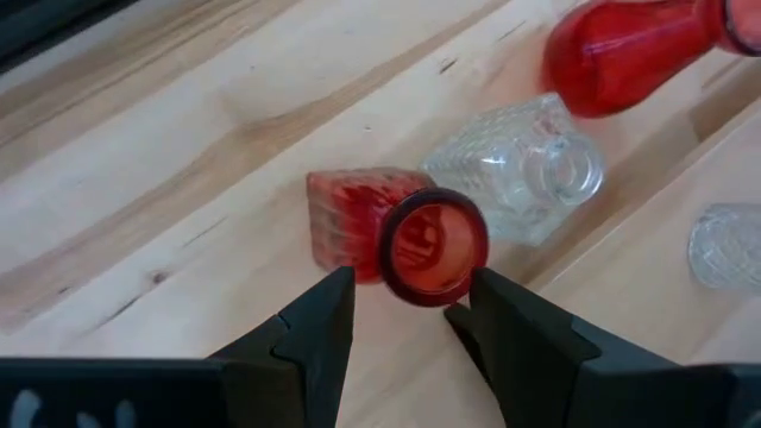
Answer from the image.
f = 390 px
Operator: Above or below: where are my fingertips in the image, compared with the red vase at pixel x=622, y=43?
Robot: below
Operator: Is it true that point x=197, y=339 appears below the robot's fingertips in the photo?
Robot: yes
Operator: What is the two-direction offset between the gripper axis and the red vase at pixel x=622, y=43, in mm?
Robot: 114 millimeters right; 73 millimeters up
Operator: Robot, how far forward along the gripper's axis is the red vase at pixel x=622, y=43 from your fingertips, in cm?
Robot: 12.0 centimeters
